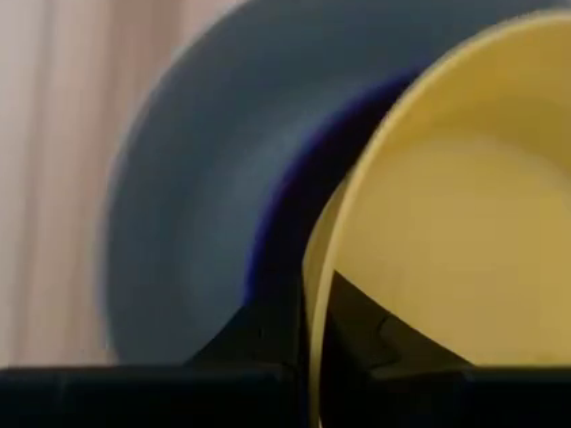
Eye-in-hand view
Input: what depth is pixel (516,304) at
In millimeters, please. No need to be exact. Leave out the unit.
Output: 135
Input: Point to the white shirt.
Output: not found
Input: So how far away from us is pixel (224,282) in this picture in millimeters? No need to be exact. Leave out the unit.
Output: 153
